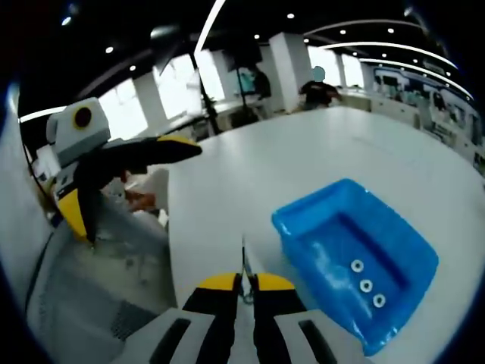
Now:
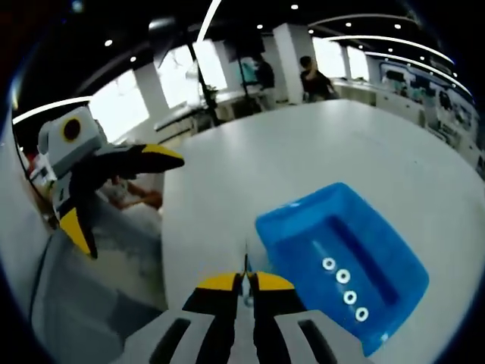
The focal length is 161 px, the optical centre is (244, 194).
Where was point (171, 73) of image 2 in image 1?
[170, 83]
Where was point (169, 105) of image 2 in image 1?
[167, 115]
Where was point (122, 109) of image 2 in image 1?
[121, 118]
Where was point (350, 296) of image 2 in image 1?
[366, 285]
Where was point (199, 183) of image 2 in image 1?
[205, 186]
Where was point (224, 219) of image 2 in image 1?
[234, 219]
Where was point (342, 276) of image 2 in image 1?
[357, 266]
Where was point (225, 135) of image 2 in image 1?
[227, 142]
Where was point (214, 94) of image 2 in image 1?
[213, 104]
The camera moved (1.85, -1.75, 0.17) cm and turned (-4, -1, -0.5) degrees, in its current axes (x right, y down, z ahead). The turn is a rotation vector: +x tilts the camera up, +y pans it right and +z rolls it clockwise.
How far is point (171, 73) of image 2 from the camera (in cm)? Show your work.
Match in image 1: (170, 83)
Lens distortion: too large to triangulate
Depth ≈ 275.1 cm
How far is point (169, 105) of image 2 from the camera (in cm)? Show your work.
Match in image 1: (167, 115)
Lens distortion: too large to triangulate
Depth ≈ 322.9 cm
